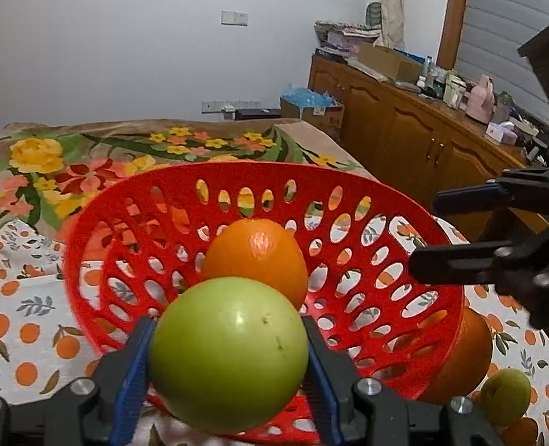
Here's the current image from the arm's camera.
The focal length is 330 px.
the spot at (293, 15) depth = 181.9 cm
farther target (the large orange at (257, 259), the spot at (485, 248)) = the large orange at (257, 259)
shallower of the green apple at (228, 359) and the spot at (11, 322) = the green apple at (228, 359)
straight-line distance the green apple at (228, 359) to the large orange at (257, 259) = 13.3 cm
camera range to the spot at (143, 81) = 171.6 cm
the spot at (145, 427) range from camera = 16.8 cm
